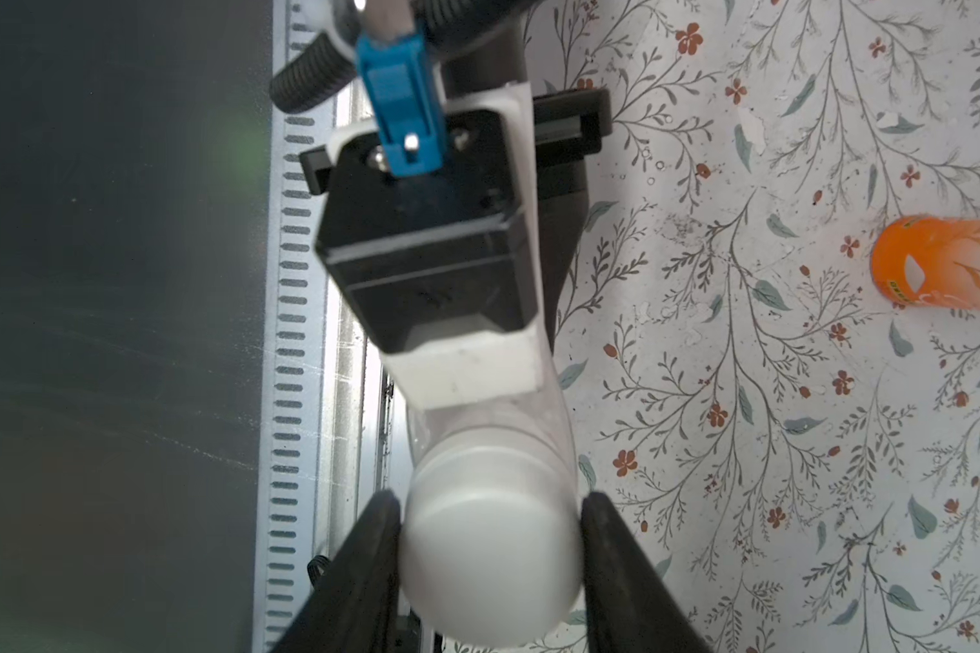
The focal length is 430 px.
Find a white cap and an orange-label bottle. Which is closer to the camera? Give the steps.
White cap: pixel (490, 551), depth: about 8.4 cm
Orange-label bottle: pixel (919, 269), depth: about 27.6 cm
Compare the depths: 8.4 < 27.6
Closer: white cap
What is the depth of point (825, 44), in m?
0.297
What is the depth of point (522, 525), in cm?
8.3
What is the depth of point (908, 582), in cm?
33.2
